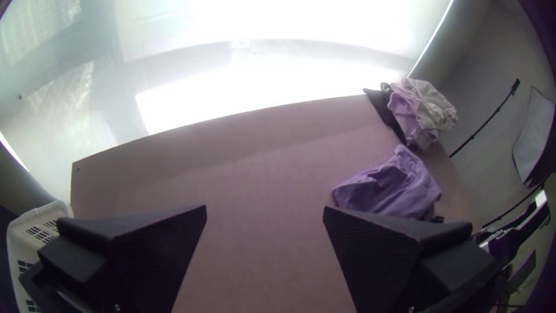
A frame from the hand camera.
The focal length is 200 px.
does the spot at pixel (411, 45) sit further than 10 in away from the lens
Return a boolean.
True
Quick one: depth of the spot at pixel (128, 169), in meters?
About 0.344 m
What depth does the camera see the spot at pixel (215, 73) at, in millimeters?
About 479 mm
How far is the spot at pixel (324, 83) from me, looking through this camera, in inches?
About 26.9 in
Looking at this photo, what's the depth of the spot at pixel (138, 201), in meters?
About 0.315 m
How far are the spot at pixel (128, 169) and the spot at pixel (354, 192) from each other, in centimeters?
About 47.0 cm
